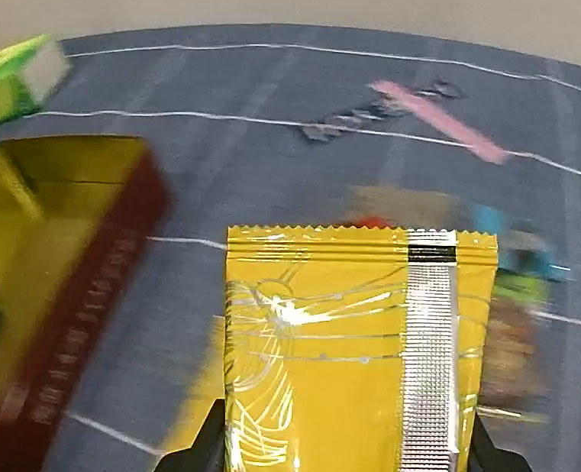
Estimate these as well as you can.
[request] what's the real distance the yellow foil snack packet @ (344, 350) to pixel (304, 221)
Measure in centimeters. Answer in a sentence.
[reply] Measured point to point, the yellow foil snack packet @ (344, 350) and pixel (304, 221) are 18.7cm apart.
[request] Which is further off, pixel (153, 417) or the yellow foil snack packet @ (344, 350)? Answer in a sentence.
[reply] Comparing how far pixel (153, 417) and the yellow foil snack packet @ (344, 350) are from the camera, the farther is pixel (153, 417).
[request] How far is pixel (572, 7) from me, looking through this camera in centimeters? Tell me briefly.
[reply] From the viewpoint of this photo, pixel (572, 7) is 34.5cm away.
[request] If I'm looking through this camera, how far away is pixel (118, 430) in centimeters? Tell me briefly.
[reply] Along the camera's viewing axis, pixel (118, 430) is 21.7cm out.
